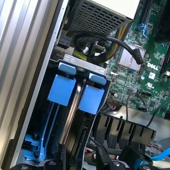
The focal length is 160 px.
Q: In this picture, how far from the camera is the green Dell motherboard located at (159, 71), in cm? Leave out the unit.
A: 34.9
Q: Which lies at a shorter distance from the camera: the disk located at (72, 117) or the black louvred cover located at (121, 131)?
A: disk
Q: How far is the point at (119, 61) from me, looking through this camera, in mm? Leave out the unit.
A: 316
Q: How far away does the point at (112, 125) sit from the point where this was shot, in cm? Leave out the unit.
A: 24.3
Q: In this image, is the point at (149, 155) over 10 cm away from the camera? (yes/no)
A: Yes
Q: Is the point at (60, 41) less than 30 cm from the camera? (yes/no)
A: Yes
